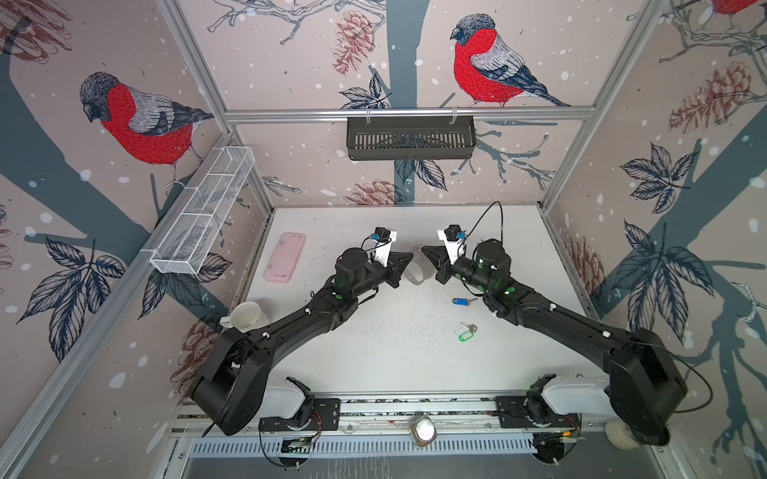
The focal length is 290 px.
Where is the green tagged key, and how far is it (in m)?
(466, 335), 0.883 m
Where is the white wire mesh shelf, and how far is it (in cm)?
(216, 187), 87.9 cm
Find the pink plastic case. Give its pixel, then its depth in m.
(281, 267), 1.030 m
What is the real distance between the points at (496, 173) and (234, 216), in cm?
101.4
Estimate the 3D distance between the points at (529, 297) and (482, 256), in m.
0.125
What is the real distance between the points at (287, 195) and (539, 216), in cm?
107.1
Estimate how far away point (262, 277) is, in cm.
101.8
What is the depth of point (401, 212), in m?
1.287
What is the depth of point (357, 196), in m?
1.268
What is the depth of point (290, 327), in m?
0.509
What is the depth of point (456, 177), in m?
1.196
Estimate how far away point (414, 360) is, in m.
0.840
